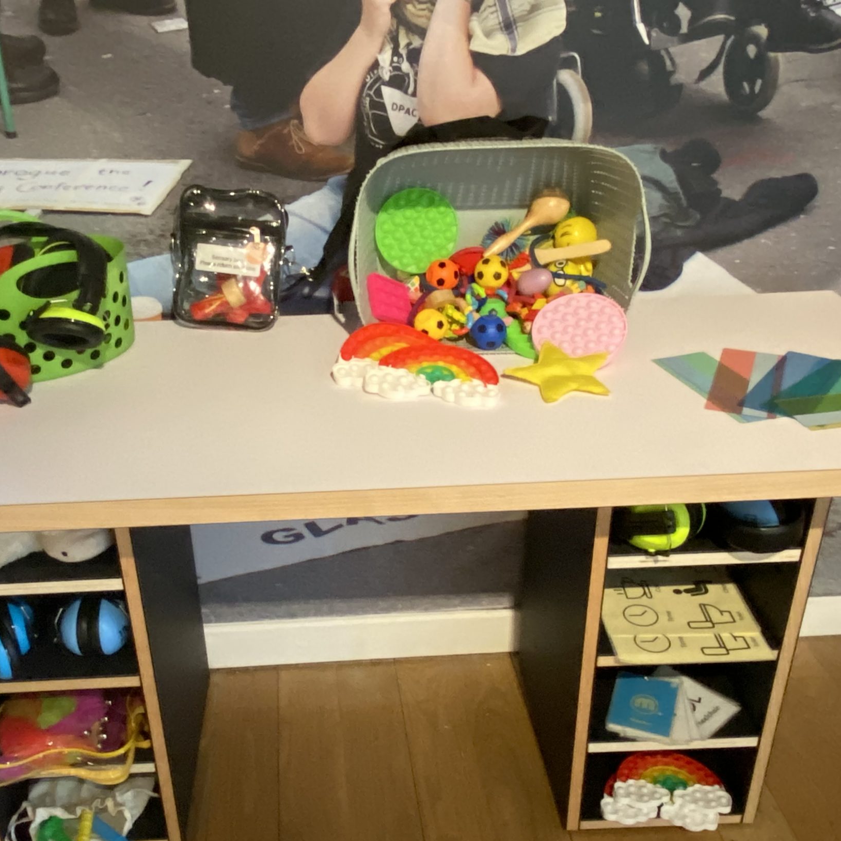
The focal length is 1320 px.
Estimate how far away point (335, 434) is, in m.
1.553
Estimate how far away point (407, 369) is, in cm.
164.1
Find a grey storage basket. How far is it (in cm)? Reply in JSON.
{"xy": [509, 197], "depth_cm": 183.3}
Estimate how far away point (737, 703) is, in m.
1.927
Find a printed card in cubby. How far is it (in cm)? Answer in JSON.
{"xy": [680, 619], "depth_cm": 185.3}
